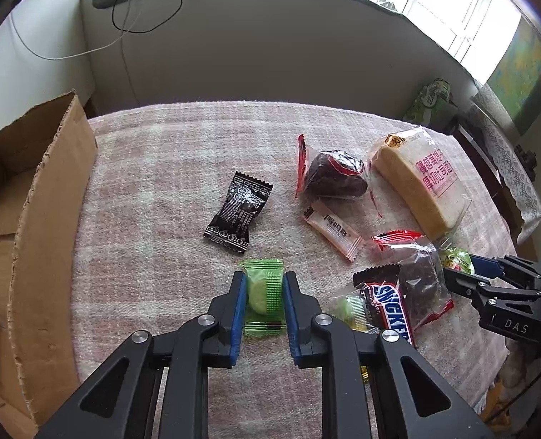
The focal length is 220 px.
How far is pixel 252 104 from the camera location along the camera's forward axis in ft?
0.69

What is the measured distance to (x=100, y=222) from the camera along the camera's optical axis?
0.398 ft

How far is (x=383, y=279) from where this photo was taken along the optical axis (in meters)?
0.13

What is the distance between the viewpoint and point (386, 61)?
508mm

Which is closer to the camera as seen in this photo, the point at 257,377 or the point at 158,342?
the point at 158,342

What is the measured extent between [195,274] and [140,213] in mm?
58

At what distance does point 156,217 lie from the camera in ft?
0.43

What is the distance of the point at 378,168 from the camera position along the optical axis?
194mm

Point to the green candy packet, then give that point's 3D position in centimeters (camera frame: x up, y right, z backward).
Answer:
(264, 294), at (-4.1, -0.3, -11.6)

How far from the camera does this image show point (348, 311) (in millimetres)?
118

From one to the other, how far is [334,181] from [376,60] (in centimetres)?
67.1

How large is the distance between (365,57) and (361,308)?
2.342 feet

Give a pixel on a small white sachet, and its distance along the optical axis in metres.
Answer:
[332, 229], 0.150 metres

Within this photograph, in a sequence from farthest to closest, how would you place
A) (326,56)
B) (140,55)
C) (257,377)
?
(326,56)
(140,55)
(257,377)

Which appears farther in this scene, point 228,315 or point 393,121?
point 393,121

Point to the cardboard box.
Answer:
[47, 234]

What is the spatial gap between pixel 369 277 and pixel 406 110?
920mm

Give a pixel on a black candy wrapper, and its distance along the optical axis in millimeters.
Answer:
(238,211), 136 millimeters

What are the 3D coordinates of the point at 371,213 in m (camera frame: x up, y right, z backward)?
(0.005, 0.085, -0.171)

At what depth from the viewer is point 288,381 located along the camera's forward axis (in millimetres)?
100

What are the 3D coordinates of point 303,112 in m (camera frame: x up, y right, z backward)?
(0.117, 0.037, -0.220)

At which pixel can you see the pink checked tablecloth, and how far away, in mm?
(154, 206), 136 mm
